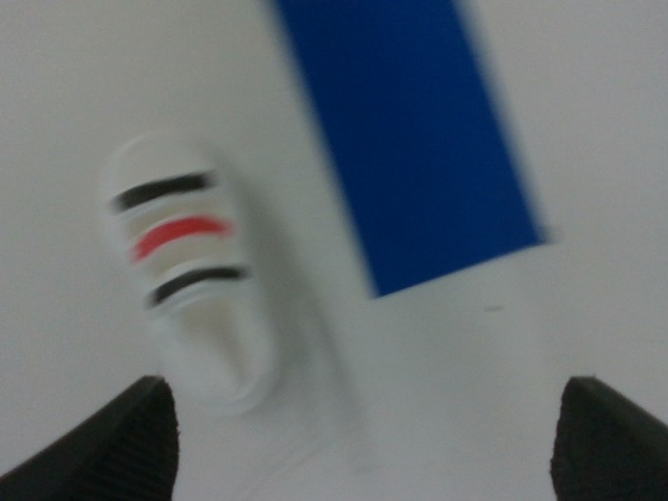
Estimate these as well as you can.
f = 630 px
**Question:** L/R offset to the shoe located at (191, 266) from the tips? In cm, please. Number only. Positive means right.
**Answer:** -6.0

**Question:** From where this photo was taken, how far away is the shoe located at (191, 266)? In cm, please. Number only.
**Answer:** 23.8

